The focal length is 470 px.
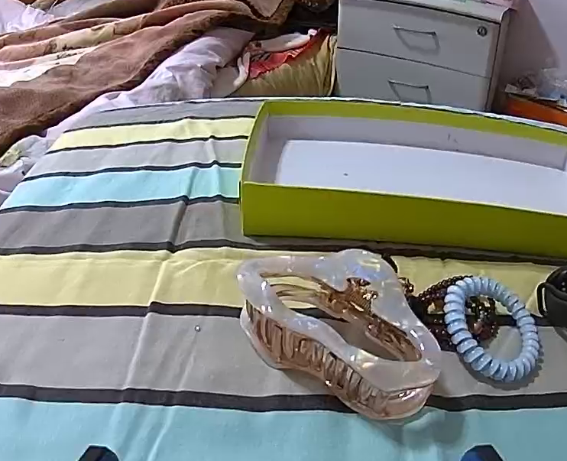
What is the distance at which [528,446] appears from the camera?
15.7 cm

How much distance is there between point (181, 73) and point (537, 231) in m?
0.651

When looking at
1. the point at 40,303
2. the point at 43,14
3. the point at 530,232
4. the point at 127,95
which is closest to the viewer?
the point at 40,303

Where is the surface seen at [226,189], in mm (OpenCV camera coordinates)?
(-38, -28, 316)

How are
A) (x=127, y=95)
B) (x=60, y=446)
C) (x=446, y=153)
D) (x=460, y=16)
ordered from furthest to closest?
(x=460, y=16), (x=127, y=95), (x=446, y=153), (x=60, y=446)

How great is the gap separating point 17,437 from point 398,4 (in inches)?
43.43

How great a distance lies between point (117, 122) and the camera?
0.438m

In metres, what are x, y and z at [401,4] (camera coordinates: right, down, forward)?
(0.266, -0.539, 0.987)

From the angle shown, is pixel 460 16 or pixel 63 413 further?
pixel 460 16

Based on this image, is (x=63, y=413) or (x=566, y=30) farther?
(x=566, y=30)

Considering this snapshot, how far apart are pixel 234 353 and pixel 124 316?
6.0 centimetres

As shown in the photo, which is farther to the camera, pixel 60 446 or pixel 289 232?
pixel 289 232

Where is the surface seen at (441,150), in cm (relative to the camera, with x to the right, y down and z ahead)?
(13.1, -7.0, 37.8)

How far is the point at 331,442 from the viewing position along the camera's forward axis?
161 mm

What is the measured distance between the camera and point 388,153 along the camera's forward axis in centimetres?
36.5

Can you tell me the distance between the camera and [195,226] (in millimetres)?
278

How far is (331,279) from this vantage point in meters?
0.194

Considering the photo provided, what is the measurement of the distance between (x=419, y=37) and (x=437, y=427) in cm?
103.2

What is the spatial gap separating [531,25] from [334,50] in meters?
0.667

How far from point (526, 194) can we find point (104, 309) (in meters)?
0.302

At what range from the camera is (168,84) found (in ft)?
2.338

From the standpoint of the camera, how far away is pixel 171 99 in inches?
27.80

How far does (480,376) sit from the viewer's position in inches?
7.39
